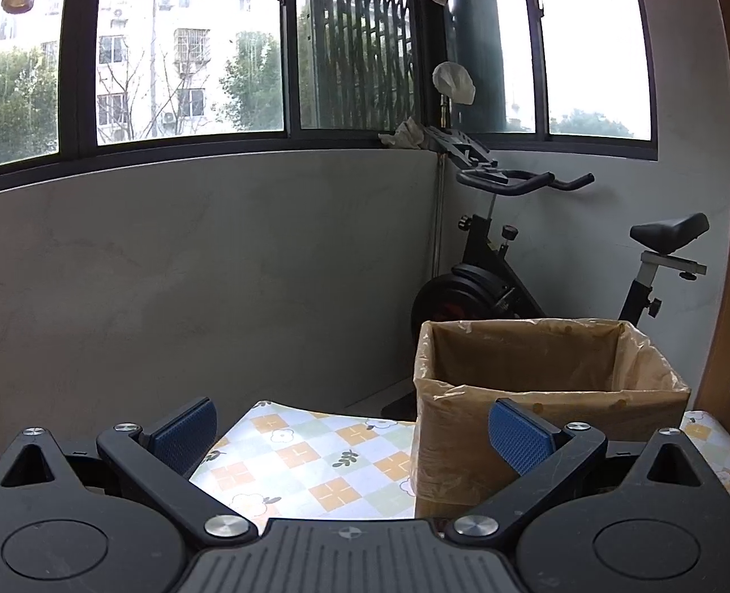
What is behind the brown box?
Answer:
An exercise bike
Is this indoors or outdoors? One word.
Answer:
Indoors
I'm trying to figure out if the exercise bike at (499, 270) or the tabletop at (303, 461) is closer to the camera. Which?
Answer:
the tabletop
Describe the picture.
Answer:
A dark two-fingered gripper faces an open brown box on a checked, patterned cloth, with an exercise bike and windows behind it in a grey-walled room.
